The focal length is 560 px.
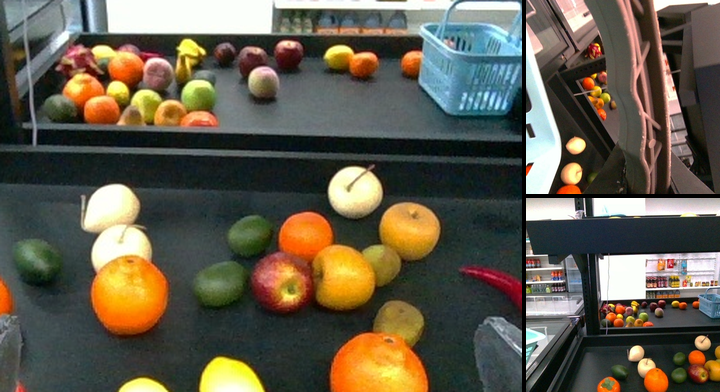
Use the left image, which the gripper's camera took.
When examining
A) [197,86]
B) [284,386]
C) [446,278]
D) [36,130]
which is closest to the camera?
[284,386]

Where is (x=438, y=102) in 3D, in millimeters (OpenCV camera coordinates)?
(497, -265, 1650)

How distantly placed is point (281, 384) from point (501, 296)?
0.364 meters

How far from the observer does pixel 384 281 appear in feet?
2.688

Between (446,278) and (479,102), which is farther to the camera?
(479,102)

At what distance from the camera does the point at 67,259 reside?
0.841m

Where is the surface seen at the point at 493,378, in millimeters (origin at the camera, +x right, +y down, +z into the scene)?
(39, 31, 98)

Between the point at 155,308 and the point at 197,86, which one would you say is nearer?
the point at 155,308

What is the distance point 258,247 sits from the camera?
86.9cm

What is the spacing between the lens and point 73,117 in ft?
4.369

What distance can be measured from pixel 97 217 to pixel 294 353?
38.6 centimetres

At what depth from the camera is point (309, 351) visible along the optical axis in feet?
2.308

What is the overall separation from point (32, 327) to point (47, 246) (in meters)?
0.128

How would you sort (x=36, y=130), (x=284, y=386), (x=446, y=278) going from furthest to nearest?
(x=36, y=130), (x=446, y=278), (x=284, y=386)

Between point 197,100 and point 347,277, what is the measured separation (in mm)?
792

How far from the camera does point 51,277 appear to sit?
0.774 metres

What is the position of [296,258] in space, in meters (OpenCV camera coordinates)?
(0.048, 0.085, 0.775)

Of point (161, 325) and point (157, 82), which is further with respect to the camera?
point (157, 82)

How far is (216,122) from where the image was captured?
128.1 centimetres

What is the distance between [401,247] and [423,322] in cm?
18.7

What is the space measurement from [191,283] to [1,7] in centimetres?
61.1

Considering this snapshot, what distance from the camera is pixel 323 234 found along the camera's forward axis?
2.783 feet

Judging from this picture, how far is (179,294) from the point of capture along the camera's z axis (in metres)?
0.786
